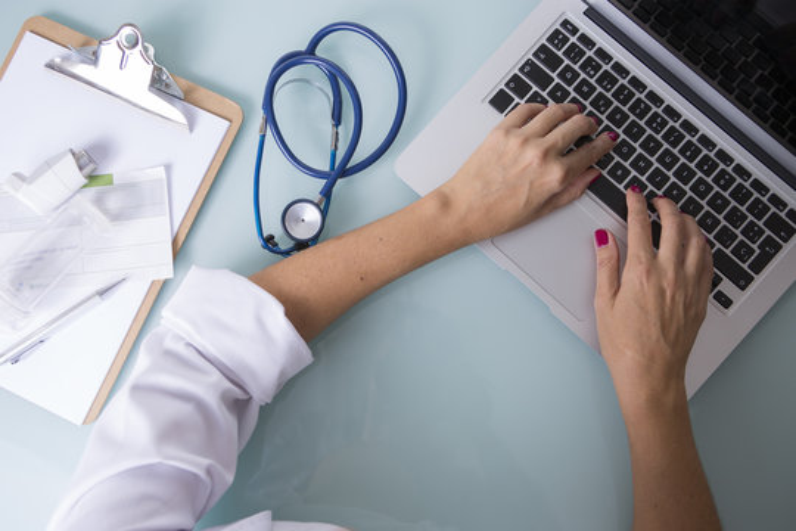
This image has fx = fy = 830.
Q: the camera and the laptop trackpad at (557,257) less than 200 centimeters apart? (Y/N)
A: Y
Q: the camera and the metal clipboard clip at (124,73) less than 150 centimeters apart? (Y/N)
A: Y
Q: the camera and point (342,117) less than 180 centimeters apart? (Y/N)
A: Y
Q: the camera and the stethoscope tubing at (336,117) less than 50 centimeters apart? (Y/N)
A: N
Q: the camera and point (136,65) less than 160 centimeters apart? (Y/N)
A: Y
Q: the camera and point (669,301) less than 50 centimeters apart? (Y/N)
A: N
